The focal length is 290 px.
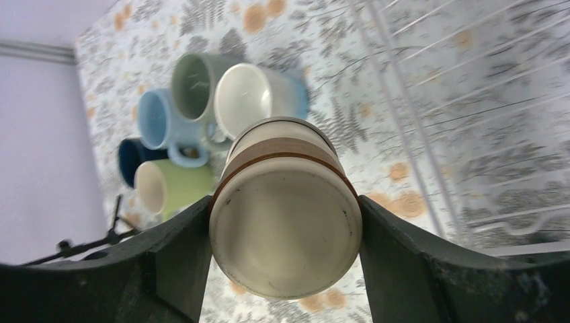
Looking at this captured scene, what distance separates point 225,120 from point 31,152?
65.0 centimetres

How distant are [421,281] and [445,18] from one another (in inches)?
11.74

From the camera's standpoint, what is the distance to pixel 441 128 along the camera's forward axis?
29.8cm

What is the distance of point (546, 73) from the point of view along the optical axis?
0.811 feet

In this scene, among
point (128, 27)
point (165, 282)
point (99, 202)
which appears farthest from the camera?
point (99, 202)

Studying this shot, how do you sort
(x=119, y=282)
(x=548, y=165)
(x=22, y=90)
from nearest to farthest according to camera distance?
(x=119, y=282)
(x=548, y=165)
(x=22, y=90)

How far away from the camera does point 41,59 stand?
741 mm

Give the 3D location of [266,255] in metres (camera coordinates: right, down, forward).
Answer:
(-0.009, 0.039, 0.124)

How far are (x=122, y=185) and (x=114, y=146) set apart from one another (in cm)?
9.6

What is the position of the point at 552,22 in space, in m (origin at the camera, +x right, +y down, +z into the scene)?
(0.222, -0.119, 0.242)

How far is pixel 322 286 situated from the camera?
12.8 centimetres

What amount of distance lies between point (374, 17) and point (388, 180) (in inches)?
7.25

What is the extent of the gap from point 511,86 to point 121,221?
0.802 meters

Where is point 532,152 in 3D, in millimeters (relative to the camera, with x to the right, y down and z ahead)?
(221, -11, 259)

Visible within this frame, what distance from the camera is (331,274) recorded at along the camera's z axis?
0.415 feet

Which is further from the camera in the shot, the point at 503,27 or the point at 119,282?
the point at 503,27

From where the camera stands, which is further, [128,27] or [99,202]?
[99,202]

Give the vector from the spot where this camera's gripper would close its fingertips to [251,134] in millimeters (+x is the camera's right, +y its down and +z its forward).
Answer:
(-20, -35, 16)

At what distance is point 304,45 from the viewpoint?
0.376 meters

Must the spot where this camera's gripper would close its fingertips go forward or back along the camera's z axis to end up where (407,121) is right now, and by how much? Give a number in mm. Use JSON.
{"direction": "forward", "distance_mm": 167}

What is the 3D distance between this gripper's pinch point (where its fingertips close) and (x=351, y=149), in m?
0.225

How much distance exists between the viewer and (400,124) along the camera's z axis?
12.61 inches

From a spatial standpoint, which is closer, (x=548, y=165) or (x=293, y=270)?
(x=293, y=270)

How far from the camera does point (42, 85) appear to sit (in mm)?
738

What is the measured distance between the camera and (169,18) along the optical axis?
0.522 metres

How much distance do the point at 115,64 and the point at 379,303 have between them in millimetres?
738

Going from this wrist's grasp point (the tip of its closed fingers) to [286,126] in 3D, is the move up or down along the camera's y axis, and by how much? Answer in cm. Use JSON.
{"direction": "up", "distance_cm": 4.1}
